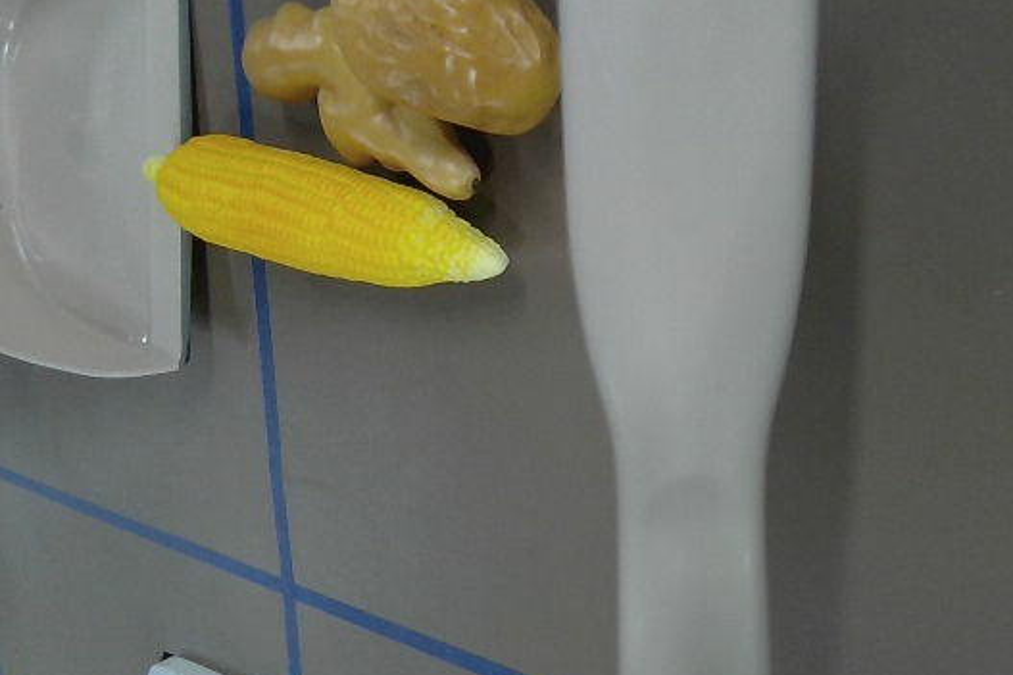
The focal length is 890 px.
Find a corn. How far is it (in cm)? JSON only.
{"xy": [304, 212], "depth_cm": 36.2}
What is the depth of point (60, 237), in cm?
50.3
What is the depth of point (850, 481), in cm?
30.6
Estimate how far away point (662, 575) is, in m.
0.131
